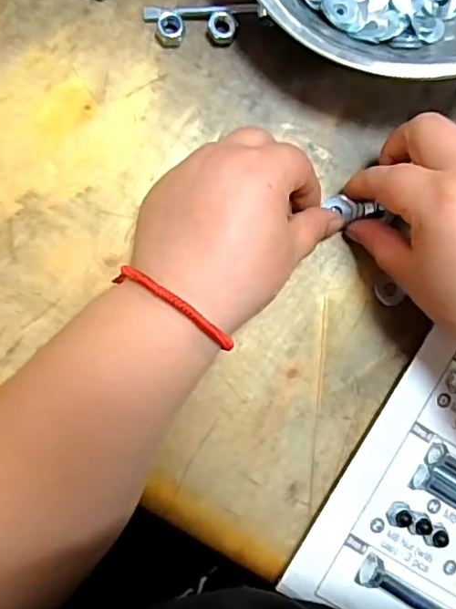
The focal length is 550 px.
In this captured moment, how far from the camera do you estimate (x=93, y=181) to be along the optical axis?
31.4 cm

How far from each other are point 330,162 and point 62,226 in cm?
16.0

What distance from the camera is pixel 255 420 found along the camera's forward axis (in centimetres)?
32.0

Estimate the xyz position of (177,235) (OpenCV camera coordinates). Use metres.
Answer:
(-0.023, -0.031, 0.250)

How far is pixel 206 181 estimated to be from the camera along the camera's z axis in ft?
0.819

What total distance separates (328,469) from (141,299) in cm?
15.9

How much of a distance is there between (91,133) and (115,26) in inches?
2.47

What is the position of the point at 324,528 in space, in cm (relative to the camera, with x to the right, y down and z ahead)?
(5.5, 12.9, 31.5)

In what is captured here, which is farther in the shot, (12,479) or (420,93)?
(420,93)

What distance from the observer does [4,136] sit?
12.20 inches

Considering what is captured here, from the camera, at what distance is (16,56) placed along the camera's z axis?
0.311 m

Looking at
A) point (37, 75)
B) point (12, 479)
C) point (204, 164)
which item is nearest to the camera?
point (12, 479)

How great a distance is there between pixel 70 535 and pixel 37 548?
1.4cm

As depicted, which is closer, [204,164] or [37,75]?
[204,164]

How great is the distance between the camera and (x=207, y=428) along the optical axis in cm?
31.7

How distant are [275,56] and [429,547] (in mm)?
304

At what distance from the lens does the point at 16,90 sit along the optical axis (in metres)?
0.311

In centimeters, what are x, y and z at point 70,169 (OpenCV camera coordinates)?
(-8.9, -7.7, 31.3)

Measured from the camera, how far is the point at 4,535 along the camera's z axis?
0.747 feet

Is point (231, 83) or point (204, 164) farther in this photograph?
point (231, 83)

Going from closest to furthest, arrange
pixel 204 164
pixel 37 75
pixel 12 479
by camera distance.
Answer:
pixel 12 479 < pixel 204 164 < pixel 37 75

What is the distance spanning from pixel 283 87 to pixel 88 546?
10.59 inches

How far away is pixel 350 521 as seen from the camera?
0.317 meters
